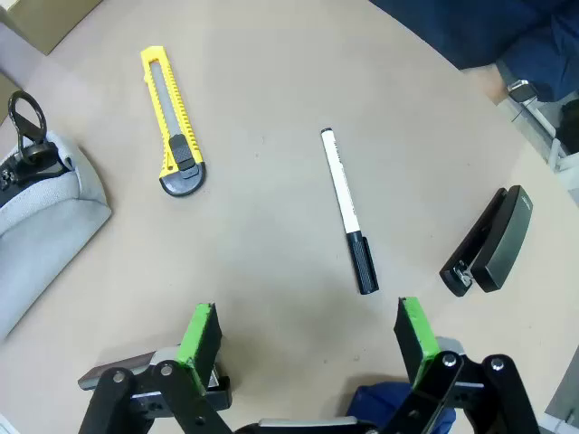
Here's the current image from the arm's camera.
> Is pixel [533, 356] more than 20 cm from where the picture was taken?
yes
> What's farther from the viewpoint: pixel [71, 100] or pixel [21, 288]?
pixel [71, 100]
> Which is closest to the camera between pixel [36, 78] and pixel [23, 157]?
pixel [23, 157]
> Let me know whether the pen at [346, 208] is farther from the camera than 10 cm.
yes
